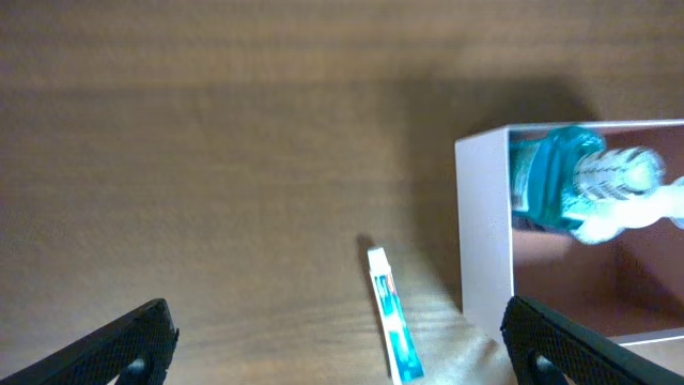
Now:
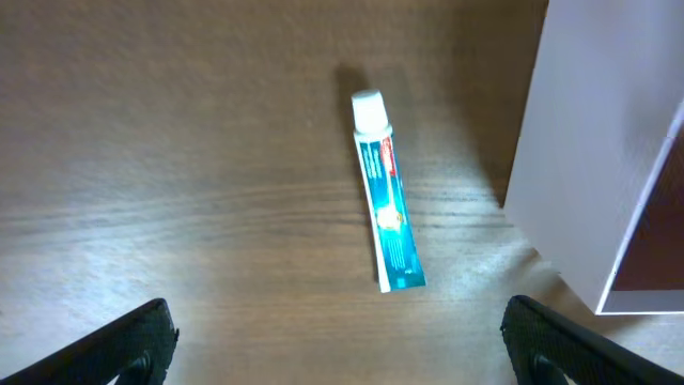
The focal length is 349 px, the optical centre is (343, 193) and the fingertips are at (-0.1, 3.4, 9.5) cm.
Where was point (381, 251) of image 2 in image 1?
[391, 350]
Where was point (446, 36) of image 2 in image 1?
[412, 218]
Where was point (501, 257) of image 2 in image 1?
[471, 351]
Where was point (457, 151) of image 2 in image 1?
[428, 278]
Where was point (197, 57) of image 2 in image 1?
[283, 234]
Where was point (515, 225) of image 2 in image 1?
[474, 324]
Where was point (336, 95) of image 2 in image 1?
[357, 251]
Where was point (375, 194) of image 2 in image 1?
[385, 307]
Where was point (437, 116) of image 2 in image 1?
[414, 259]
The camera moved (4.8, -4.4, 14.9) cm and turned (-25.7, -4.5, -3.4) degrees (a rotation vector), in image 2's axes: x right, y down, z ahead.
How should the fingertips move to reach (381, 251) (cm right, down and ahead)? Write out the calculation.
Same point in image 1: (391, 350)
Lens distortion: small
With the camera's turn undone = (391, 350) rotated by (25.7, 4.5, 3.4) degrees = (410, 188)
Shift in y = 188 - 251 = -63 px
Pixels from centre = 188 - 193 = -5 px
Depth = (focal length · move down - pixels from centre · move ahead) / shift = (349 · (-4.4) - (-5) · 14.9) / (-63) = (-1535.6 - (-74.5)) / (-63) = -1461.1 / (-63) = 23.2 cm
Right of the camera = (x - centre x) · depth / focal length = (381 - 343) · 23.2 / 349 = 2.5 cm
Down from the camera = (y - centre y) · depth / focal length = (251 - 193) · 23.2 / 349 = 3.9 cm
Offset = (right, down, depth) - fingertips = (2.5, 3.9, 23.2) - (-0.1, 3.4, 9.5) = (2.6, 0.5, 13.7) cm
Between the fingers? no
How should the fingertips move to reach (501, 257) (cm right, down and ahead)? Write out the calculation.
Same point in image 1: (471, 351)
Lens distortion: small
With the camera's turn undone = (471, 351) rotated by (25.7, 4.5, 3.4) degrees = (485, 194)
Shift in y = 194 - 257 = -63 px
Pixels from centre = 194 - 193 = 1 px
Depth = (focal length · move down - pixels from centre · move ahead) / shift = (349 · (-4.4) - 1 · 14.9) / (-63) = (-1535.6 - 14.9) / (-63) = -1550.5 / (-63) = 24.6 cm
Right of the camera ≈ 11.3 cm
Down from the camera ≈ 4.5 cm
Offset = (right, down, depth) - fingertips = (11.3, 4.5, 24.6) - (-0.1, 3.4, 9.5) = (11.4, 1.1, 15.1) cm
Between the fingers? no
